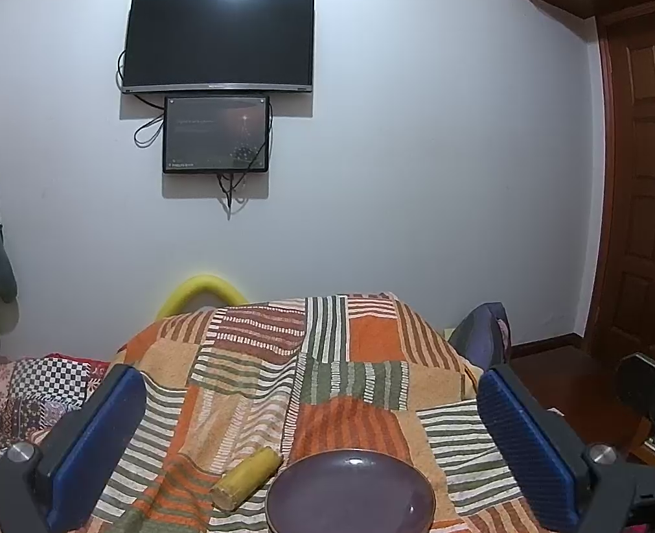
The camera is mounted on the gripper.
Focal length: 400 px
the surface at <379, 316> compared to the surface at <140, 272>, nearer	The surface at <379, 316>.
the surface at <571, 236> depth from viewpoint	1.97m.
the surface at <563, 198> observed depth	1.90m.
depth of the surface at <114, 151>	1.33m.
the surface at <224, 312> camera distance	0.84m.
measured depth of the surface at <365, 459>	0.48m.
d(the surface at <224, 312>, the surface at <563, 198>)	1.92m.
